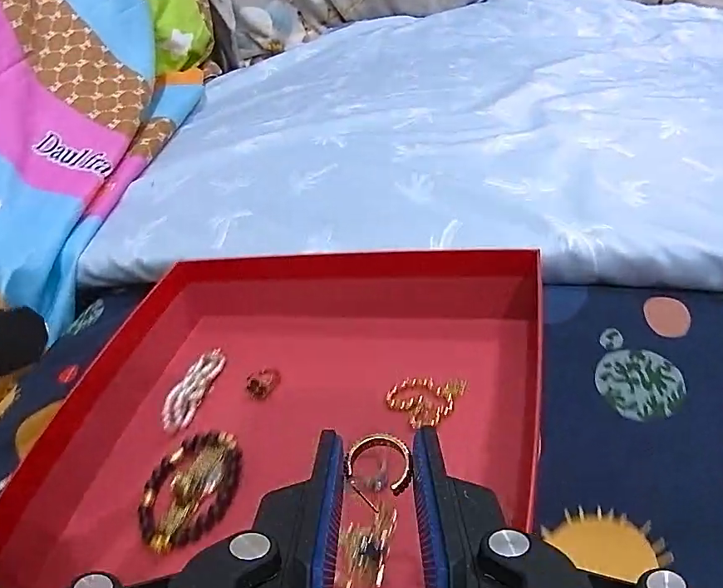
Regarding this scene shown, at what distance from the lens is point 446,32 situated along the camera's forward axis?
0.84 meters

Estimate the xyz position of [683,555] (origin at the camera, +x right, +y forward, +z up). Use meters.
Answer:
(0.131, 0.159, -0.105)

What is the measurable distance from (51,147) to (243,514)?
504 mm

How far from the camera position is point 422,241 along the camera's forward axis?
0.33 metres

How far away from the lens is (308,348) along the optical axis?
31.2 centimetres

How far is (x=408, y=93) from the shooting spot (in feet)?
1.95

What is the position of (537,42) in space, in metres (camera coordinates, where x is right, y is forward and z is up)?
(0.274, 0.716, 0.403)

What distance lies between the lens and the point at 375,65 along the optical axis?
75.6 cm

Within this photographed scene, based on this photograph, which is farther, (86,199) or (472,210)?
(86,199)

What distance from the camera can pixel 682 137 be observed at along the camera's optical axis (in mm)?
391

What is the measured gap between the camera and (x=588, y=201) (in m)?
0.32

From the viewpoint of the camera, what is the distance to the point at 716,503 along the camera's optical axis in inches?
6.76

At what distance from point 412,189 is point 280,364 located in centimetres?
16.9

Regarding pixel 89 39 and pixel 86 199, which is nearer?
pixel 86 199

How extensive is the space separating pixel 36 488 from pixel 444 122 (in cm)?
45.6

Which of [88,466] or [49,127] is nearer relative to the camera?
[88,466]

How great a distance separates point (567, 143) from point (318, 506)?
1.323 feet
